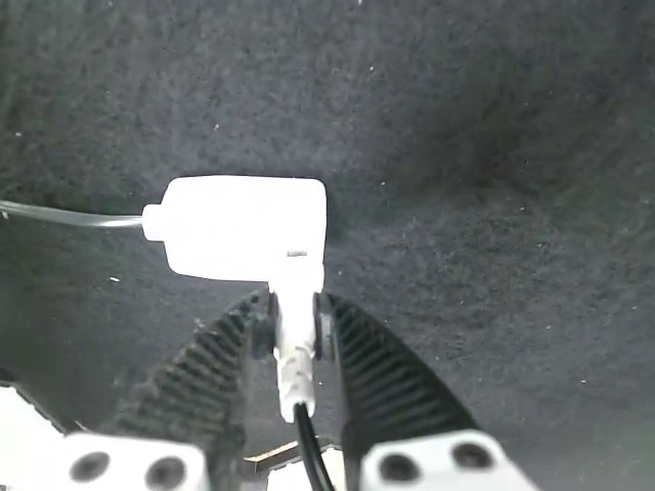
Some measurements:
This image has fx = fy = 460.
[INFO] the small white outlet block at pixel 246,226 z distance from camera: 14.1 centimeters
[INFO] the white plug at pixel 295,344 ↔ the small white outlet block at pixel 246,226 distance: 4.0 centimeters
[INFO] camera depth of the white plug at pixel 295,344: 12.3 centimeters
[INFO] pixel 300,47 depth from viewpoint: 11.9 centimeters
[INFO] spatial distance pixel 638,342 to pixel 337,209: 14.4 centimeters
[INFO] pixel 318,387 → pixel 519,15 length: 17.3 centimeters
